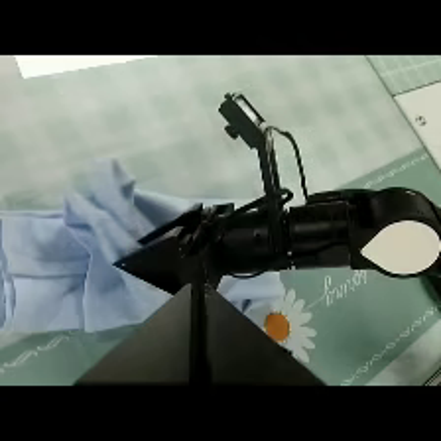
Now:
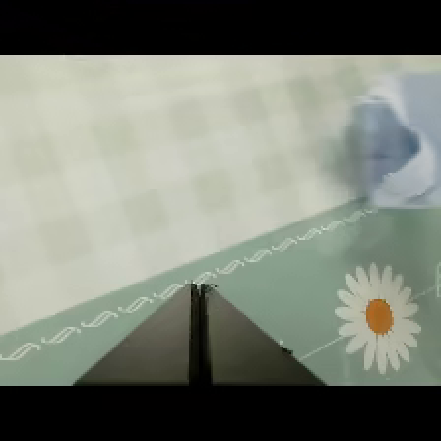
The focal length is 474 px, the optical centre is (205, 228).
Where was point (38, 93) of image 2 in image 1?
out of view
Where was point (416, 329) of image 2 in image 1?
[312, 334]
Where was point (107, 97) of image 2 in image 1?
[13, 172]
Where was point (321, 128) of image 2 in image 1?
[208, 176]
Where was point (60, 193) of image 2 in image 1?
out of view
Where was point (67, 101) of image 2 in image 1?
out of view
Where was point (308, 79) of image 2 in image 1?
[191, 137]
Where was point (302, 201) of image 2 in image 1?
hidden
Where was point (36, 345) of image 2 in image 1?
out of view
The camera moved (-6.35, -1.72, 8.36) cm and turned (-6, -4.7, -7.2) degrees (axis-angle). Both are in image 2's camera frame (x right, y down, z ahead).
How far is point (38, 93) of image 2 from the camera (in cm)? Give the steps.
Match in image 1: out of view, so can't triangulate
Depth ≈ 41.8 cm
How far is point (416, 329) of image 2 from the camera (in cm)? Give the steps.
Match in image 1: (312, 334)
Lens distortion: small
Corrected for the turn = (312, 334) rotated by (6, 4.7, 7.2) degrees = (340, 300)
Shift in x = 340 - 416 = -76 px
Pixels from centre = 340 - 205 = 135 px
Depth = (focal length × move right - pixels from centre × move ahead) / shift = (474 × (-6.35) - 135 × 8.36) / (-76) = (-3009.9 - 1128.6) / (-76) = -4138.5 / (-76) = 54.5 cm
